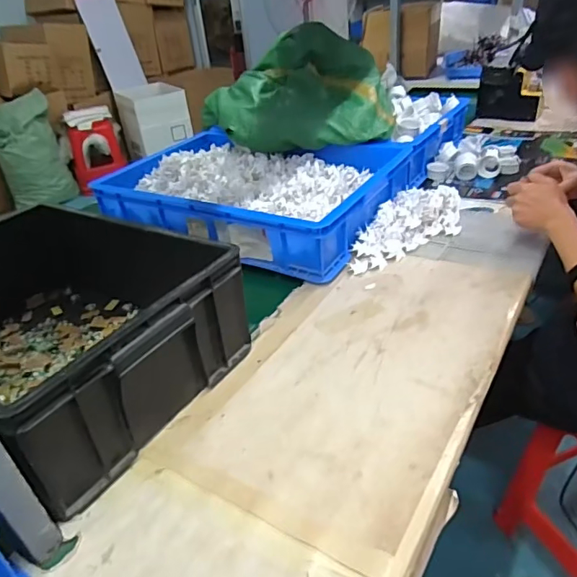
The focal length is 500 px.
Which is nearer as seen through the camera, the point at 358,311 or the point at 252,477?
the point at 252,477

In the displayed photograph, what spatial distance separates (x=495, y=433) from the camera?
1232 mm

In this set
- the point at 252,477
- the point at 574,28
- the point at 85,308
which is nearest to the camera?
the point at 252,477

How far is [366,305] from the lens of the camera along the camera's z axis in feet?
2.694

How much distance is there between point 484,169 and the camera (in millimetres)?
1228

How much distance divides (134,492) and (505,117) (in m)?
1.574

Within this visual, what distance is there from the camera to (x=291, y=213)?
1000 mm

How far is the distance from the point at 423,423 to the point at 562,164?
623mm

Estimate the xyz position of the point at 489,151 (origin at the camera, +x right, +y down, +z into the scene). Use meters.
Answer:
(0.502, -0.342, 1.255)

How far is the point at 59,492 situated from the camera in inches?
20.51

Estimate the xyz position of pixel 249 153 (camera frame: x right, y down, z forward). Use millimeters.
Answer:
(-93, -319, 1189)

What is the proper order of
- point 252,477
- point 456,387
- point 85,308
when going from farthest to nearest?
point 85,308
point 456,387
point 252,477

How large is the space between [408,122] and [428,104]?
0.227 meters

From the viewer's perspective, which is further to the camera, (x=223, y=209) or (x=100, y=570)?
(x=223, y=209)

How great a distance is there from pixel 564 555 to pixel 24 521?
3.496ft

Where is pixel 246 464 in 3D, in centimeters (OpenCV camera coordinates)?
(-4.8, 20.1, 57.3)

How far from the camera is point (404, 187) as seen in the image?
1119 millimetres

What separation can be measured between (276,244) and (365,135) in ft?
1.297

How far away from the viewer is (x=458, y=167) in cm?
123.2

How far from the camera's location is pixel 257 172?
1.162m

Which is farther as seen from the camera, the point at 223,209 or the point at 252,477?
the point at 223,209

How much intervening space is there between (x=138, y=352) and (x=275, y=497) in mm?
214

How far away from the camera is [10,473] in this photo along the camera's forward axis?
0.443m
